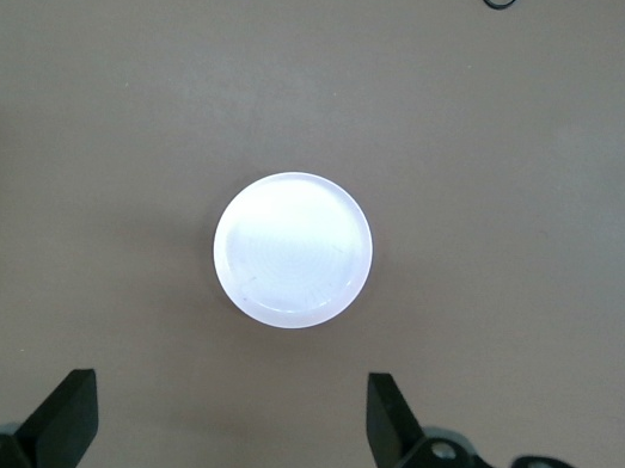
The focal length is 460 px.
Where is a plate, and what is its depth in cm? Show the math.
Location: (292, 240)
Edge pixels: (214, 250), (372, 250)
Size in the image = 372 - 214 = 158 px
Actual size ≈ 18.5 cm
Depth = focal length * actual size / size in the image = 460 * 18.5 / 158 = 53.9 cm
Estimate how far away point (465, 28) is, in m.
0.531
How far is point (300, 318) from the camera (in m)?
0.554
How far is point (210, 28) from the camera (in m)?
0.526
